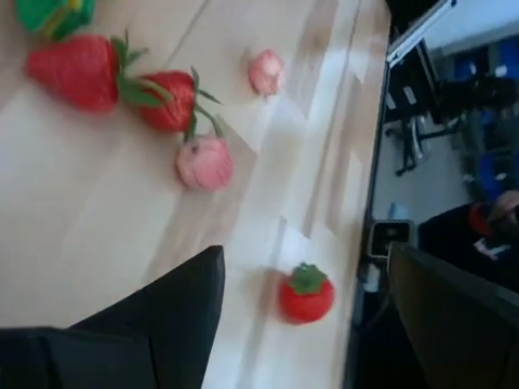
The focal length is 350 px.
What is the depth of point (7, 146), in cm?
13.6
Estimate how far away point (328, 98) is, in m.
0.368
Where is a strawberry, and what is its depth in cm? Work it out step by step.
Position in the image: (306, 292)
Opposite edges: (284, 316), (325, 275)
Size in the image = sqrt((325 - 284)**2 + (316 - 275)**2) = 58 px
True size ~ 4.2 cm
Depth = focal length * true size / size in the image = 350 * 4.2 / 58 = 25.3 cm
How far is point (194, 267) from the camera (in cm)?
8.7
